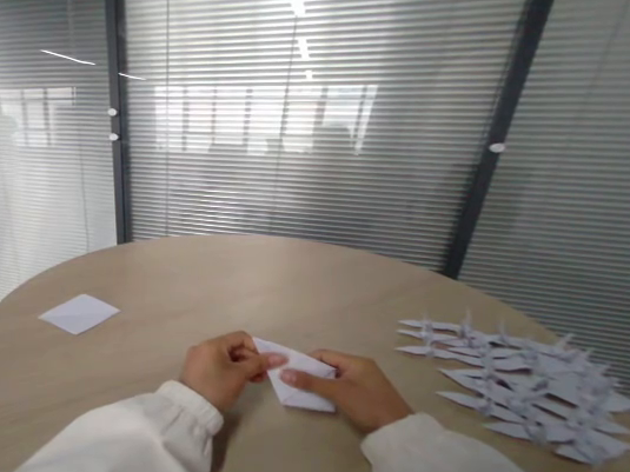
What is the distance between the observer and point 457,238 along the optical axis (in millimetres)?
1316

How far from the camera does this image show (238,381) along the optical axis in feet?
1.153

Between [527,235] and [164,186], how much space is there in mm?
1106

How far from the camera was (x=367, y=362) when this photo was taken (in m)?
0.397

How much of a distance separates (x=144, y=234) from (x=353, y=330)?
99.7 centimetres

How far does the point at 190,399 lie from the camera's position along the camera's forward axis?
0.310 m

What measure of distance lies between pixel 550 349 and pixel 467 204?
2.309 feet

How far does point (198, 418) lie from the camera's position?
302mm

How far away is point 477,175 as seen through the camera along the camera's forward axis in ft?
3.964

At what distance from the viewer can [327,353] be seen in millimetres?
408

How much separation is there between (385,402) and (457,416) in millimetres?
137

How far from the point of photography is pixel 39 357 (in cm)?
38.7

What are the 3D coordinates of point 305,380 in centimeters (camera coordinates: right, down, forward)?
(-1.3, 18.2, 38.3)

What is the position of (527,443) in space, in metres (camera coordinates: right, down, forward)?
(0.184, 0.255, 0.443)

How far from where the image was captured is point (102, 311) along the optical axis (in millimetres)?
525

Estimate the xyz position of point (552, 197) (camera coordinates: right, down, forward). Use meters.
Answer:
(0.599, -0.144, 1.246)
